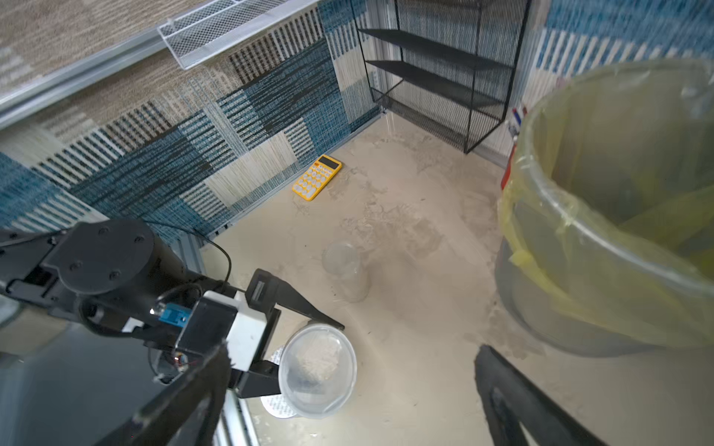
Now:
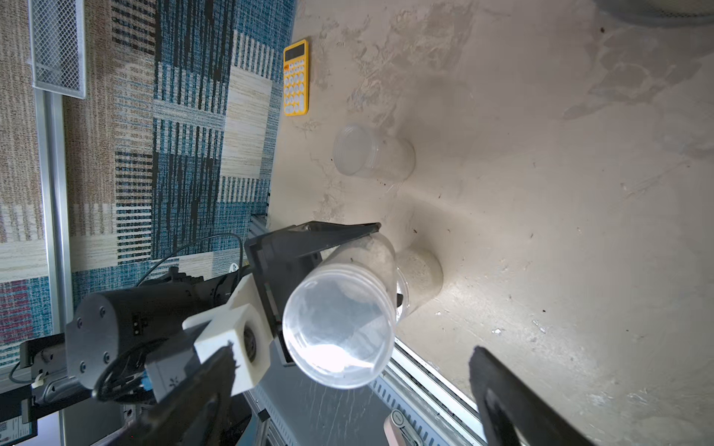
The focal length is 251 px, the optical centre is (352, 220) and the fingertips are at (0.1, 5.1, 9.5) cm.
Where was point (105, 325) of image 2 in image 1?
[134, 250]
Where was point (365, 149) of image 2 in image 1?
[345, 263]
